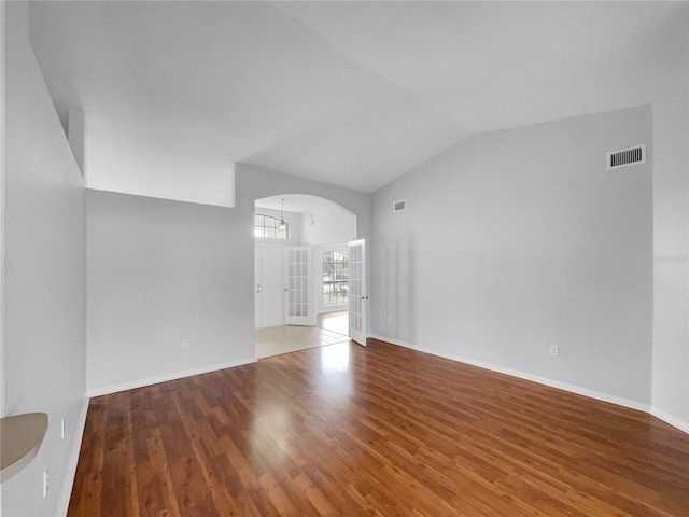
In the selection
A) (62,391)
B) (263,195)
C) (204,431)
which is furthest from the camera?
(263,195)

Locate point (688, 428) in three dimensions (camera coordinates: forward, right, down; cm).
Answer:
(244, 297, 147)

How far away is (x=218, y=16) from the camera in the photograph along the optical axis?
2092mm

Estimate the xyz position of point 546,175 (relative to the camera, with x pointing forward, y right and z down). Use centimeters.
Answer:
(351, 251, -104)

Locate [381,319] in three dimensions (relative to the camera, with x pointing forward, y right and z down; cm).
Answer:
(559, 74, 121)

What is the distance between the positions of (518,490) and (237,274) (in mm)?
3791

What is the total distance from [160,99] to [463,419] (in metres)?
4.26

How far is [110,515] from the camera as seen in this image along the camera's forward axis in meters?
1.66

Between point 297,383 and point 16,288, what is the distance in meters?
2.86

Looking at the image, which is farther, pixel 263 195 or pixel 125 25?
pixel 263 195

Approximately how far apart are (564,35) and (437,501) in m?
3.46

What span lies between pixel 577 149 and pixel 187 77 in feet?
13.7

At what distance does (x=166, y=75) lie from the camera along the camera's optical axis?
2.50m

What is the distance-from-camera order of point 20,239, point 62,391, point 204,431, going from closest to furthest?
point 20,239 < point 62,391 < point 204,431

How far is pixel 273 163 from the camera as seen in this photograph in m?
4.29

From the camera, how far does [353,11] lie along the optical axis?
6.97ft

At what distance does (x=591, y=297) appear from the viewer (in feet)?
10.4

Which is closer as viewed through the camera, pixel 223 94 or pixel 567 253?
pixel 223 94

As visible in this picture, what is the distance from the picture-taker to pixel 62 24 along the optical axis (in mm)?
1989

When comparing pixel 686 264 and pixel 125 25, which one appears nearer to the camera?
pixel 125 25

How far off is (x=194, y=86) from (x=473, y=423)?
409 cm

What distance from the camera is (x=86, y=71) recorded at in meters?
2.38

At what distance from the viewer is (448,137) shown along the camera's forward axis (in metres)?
4.23
